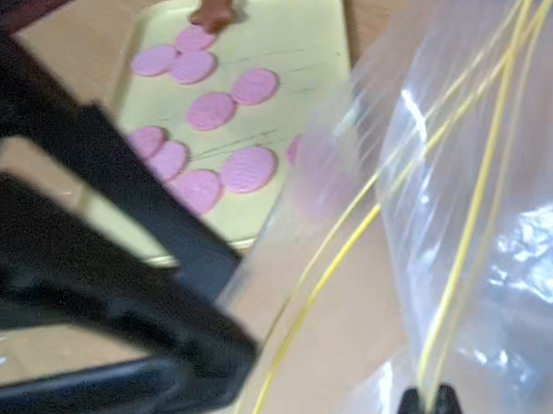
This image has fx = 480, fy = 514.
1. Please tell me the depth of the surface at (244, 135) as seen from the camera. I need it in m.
~0.439 m
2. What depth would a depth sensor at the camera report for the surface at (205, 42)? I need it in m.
~0.523 m
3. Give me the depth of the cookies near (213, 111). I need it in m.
~0.464 m
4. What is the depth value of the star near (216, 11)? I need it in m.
~0.528 m
